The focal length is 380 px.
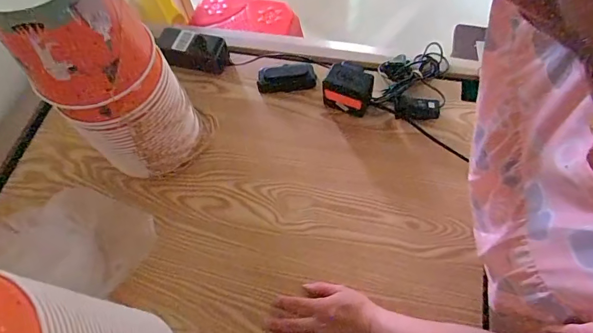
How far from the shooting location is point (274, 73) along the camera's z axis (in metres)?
0.708

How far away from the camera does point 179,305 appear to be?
1.796 feet

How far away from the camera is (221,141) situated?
2.194ft

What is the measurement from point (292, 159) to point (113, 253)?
12.26 inches

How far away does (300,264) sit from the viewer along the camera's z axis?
0.563 metres

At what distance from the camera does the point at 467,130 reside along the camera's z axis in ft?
2.136

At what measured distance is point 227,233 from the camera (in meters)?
0.595

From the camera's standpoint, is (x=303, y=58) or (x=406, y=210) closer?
(x=406, y=210)

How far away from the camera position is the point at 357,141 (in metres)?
0.660

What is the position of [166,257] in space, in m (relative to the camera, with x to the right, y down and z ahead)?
(-0.195, 0.136, 0.577)

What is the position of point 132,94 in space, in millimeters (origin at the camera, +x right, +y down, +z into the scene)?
(-208, -92, 489)

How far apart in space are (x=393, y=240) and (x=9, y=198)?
62.2cm

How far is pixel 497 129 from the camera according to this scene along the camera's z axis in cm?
37.1

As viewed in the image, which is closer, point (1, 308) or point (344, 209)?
point (1, 308)

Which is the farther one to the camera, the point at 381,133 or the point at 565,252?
the point at 381,133

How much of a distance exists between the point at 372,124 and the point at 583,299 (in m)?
0.464

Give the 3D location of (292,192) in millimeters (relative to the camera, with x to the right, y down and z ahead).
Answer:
(-6, 43, 622)

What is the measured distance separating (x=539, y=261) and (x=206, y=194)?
0.473 metres

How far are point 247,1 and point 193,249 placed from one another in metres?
0.755

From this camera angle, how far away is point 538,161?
1.000 feet

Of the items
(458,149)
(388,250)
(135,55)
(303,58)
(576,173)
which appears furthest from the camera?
(303,58)

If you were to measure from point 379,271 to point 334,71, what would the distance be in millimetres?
325

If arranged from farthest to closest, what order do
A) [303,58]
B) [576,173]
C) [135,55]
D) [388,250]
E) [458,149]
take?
1. [303,58]
2. [458,149]
3. [388,250]
4. [135,55]
5. [576,173]
